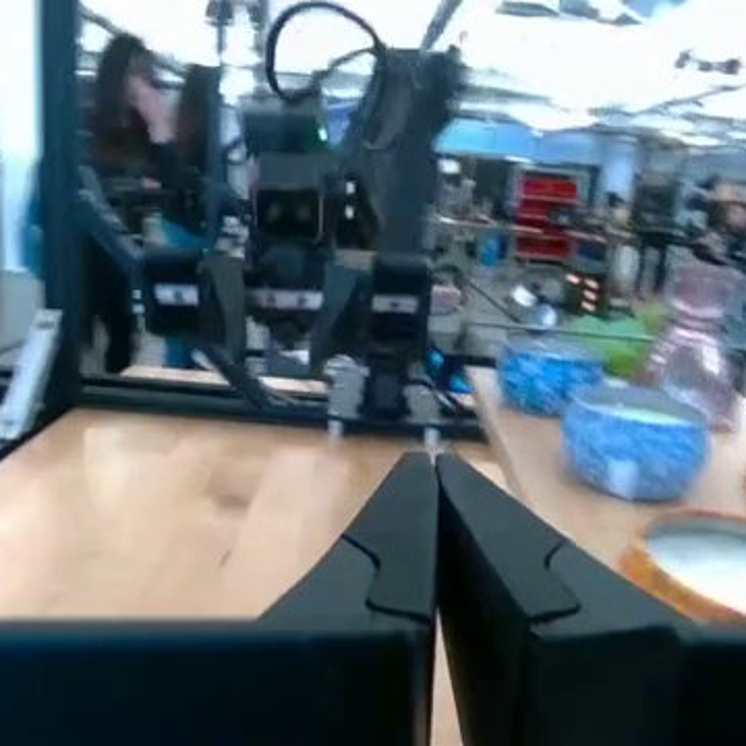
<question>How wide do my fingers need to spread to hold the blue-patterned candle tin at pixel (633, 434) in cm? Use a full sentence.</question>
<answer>Width-wise, the blue-patterned candle tin at pixel (633, 434) comes in at 6 centimeters.</answer>
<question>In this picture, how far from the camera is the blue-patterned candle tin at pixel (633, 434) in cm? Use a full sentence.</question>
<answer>Judging by eye, the blue-patterned candle tin at pixel (633, 434) is 28 centimeters from the camera.</answer>
